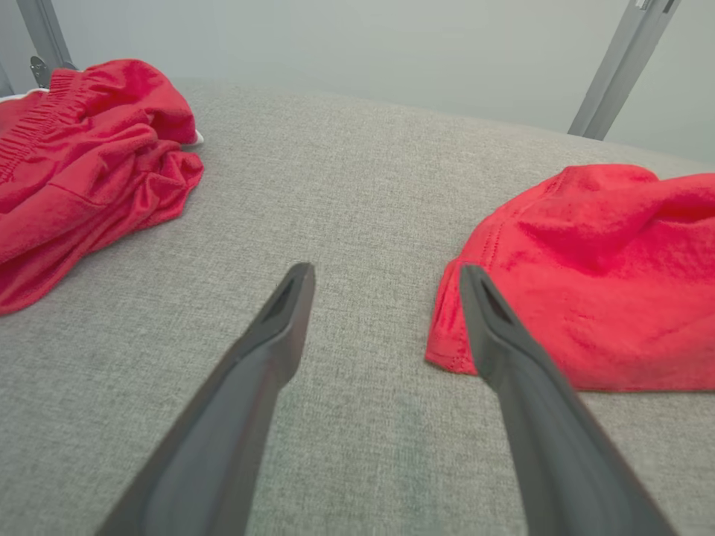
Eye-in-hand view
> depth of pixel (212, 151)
Maybe 25.8 cm.
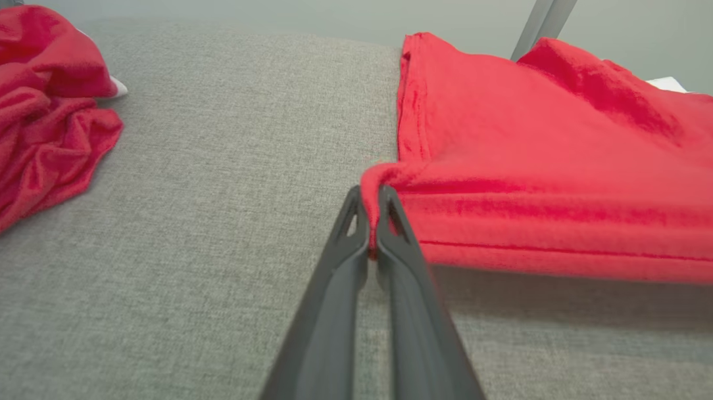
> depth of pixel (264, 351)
Maybe 11.8 cm.
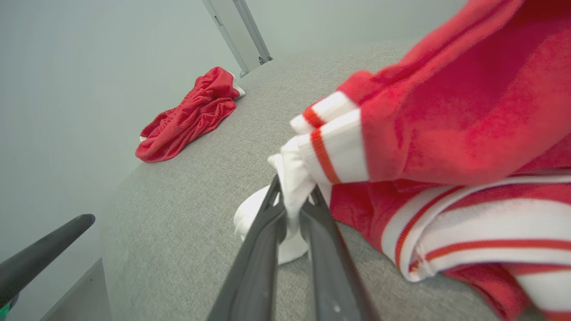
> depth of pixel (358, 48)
Maybe 33.3 cm.
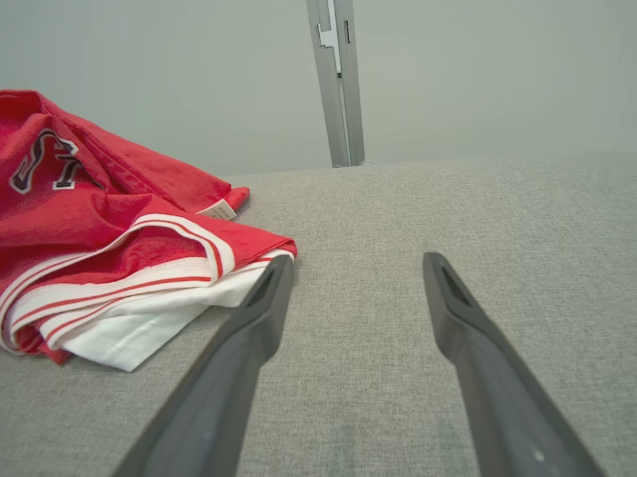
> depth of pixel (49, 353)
Maybe 21.5 cm.
